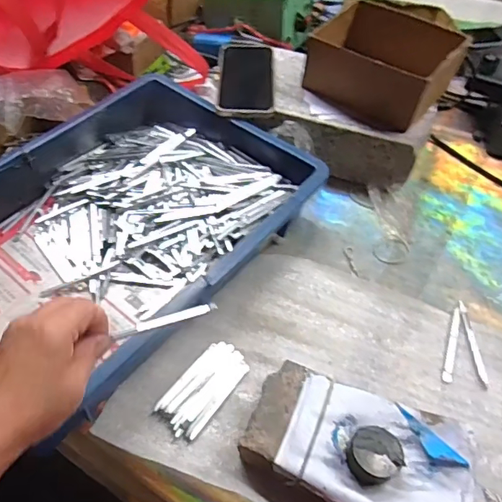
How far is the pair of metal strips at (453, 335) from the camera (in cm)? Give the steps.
Edges: (460, 300), (448, 383)
Actual span: about 8.4 cm
Span in the image = sqrt((460 - 448)^2 + (383 - 300)^2) = 84 px
Focal length: about 490 px
Depth = focal length * actual span / span in the image = 490 * 8.4 / 84 = 49.0 cm
